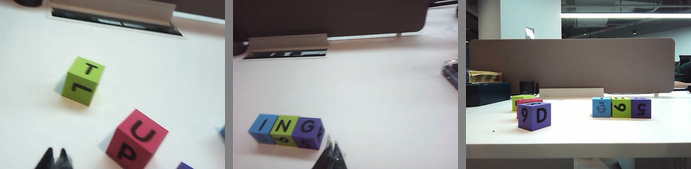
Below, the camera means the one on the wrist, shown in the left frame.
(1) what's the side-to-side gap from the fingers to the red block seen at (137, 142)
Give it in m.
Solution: right: 0.075
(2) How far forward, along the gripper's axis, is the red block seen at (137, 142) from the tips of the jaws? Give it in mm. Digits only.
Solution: 150
